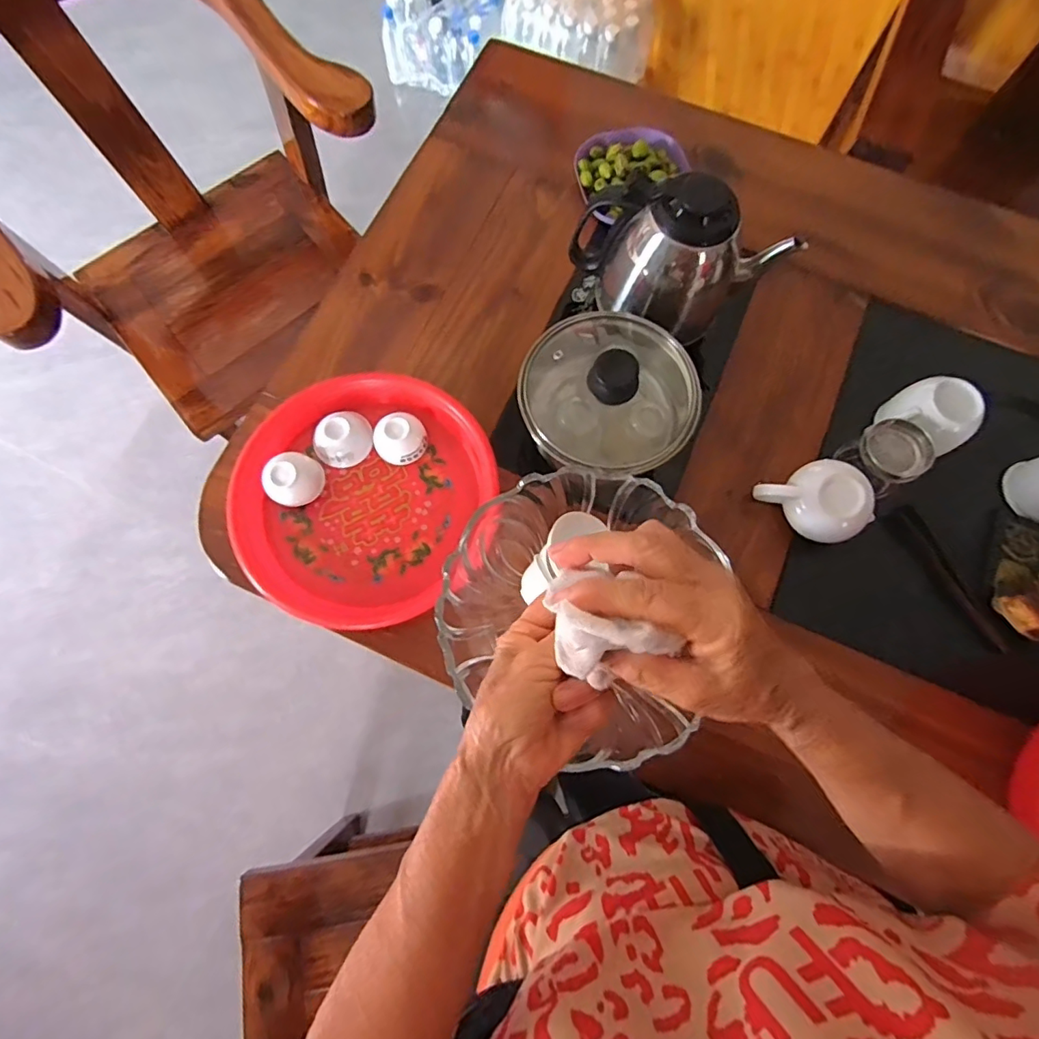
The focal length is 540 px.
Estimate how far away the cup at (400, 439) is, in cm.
55.0
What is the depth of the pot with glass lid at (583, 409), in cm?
51.5
